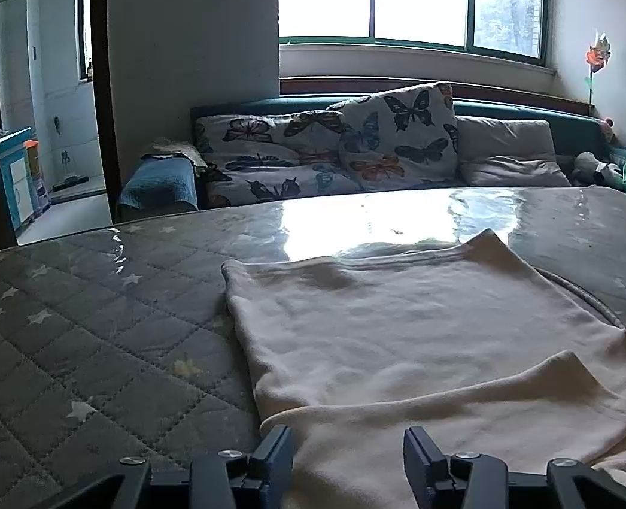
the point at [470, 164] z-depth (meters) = 1.9
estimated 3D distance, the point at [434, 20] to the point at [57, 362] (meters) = 3.0
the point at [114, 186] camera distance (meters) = 1.9
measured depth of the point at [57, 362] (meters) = 0.3
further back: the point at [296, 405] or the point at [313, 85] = point at [313, 85]
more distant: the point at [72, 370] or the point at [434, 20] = point at [434, 20]
